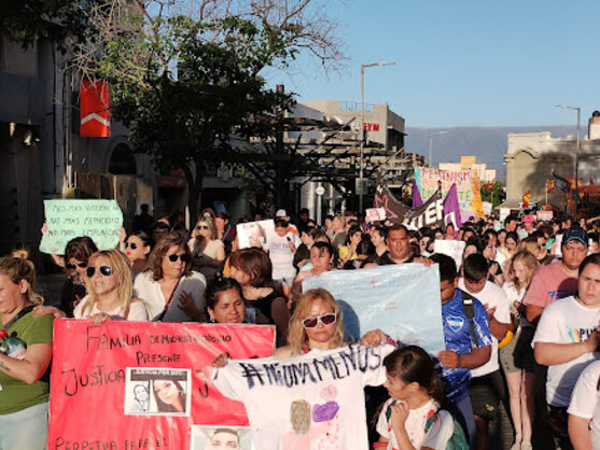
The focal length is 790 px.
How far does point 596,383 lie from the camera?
3700 mm

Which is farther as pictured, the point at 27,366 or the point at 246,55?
the point at 246,55

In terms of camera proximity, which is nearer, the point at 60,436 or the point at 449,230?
the point at 60,436

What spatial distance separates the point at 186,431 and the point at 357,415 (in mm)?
976

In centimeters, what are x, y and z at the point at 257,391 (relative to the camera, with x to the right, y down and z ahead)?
(-20, 82, 391)

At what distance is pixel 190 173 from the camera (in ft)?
57.0

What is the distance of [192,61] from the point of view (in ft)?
54.7

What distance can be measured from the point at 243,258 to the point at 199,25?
38.2ft

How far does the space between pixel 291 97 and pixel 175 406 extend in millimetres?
15436

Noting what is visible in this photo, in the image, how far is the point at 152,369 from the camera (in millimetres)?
4367

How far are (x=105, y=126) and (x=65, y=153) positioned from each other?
4.06ft

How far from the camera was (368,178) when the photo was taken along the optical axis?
1360 inches

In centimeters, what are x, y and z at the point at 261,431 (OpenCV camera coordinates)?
(-19, 100, 388)

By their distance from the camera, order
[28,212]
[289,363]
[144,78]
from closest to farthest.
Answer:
[289,363], [144,78], [28,212]

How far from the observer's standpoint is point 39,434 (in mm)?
4342

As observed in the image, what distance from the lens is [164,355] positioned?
434 centimetres

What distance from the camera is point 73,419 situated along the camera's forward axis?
4.37 metres

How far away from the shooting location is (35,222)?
21.1 m

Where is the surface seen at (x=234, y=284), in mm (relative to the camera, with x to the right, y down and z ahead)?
(-377, 348, 4661)

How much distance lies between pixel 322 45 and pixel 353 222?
510cm

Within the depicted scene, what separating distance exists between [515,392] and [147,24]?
1269cm

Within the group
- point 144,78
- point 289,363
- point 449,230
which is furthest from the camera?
point 144,78

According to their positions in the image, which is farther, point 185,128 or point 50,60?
point 50,60
